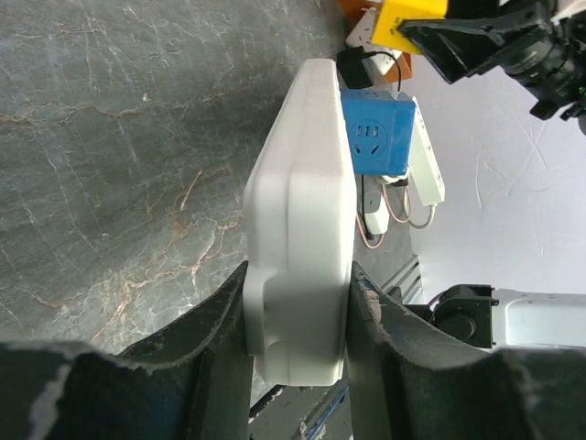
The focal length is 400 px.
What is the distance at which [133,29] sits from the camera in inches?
8.73

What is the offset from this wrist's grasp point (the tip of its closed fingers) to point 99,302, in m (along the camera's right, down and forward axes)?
(-0.094, 0.020, 0.040)

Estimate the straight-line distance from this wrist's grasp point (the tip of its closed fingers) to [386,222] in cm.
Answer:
41.7

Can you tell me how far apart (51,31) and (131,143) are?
60mm

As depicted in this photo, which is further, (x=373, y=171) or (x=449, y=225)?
(x=449, y=225)

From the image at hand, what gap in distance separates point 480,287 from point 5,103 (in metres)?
0.51

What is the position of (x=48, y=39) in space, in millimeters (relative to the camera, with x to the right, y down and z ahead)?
(-110, -81, 179)

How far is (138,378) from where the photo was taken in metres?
0.04

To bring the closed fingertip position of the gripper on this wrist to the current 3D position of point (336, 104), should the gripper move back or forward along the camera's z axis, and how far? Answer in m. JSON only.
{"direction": "forward", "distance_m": 0.024}

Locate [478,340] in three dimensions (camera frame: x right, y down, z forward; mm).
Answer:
(222, 144, 464)

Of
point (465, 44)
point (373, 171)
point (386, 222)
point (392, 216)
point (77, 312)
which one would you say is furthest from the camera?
point (392, 216)

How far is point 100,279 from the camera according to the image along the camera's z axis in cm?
19.1

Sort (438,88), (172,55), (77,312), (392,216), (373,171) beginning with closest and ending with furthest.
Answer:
(77,312) → (172,55) → (373,171) → (392,216) → (438,88)

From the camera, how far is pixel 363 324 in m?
0.09

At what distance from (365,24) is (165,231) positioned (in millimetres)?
431

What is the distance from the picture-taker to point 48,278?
0.559 ft

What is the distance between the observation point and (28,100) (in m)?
0.17

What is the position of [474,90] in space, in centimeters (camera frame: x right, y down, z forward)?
(34.9, -24.8, 74.5)

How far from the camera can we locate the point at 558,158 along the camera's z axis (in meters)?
0.70

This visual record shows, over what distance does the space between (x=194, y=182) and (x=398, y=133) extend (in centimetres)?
16.0

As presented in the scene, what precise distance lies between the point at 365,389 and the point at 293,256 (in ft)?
0.13

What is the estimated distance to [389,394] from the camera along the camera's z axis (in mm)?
68

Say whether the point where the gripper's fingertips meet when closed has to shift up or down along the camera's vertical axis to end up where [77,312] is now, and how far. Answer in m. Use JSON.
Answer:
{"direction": "down", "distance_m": 0.022}

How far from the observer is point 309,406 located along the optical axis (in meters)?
0.36

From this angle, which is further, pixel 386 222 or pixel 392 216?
pixel 392 216

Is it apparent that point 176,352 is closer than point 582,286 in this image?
Yes

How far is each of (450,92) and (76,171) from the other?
2.443 ft
